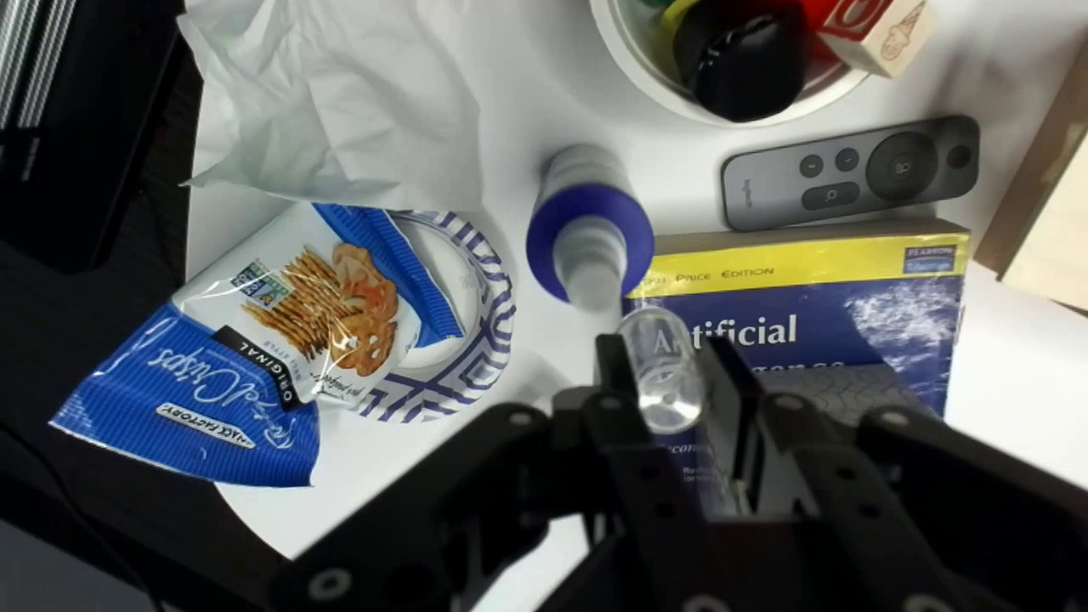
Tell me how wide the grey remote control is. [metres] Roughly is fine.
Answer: 0.05 m
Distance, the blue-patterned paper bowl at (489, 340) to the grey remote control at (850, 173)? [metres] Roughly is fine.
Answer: 0.23 m
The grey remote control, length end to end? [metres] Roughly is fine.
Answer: 0.14 m
